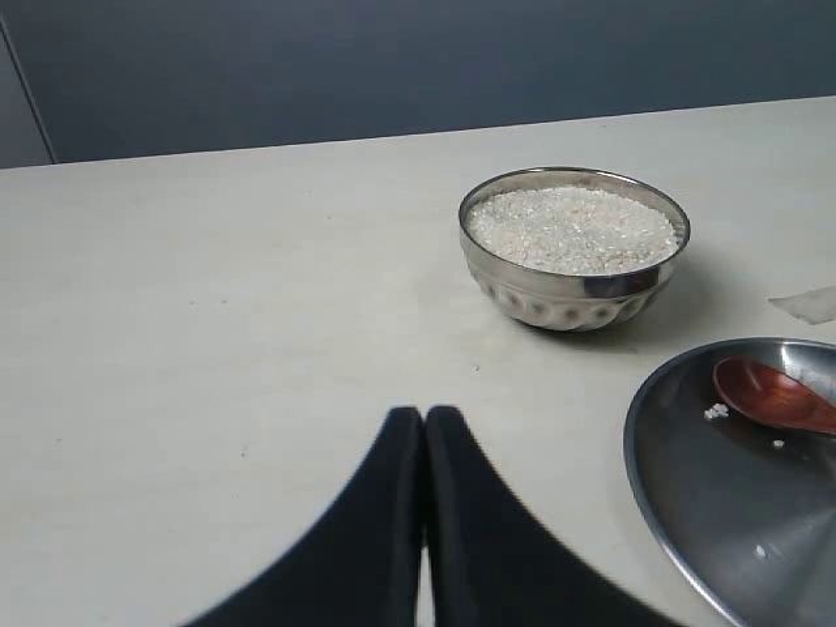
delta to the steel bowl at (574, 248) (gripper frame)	9.0 cm to the right; 4.0 cm down; 25.6 cm forward.
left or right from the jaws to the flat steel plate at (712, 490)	Right.
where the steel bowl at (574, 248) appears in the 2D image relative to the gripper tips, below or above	Above.
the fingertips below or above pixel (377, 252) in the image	Below.
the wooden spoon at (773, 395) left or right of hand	Right.
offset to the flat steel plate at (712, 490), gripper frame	13.9 cm to the right; 12.7 cm down; 15.3 cm forward.
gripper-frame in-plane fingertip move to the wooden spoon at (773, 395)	18.7 cm to the right; 10.3 cm down.
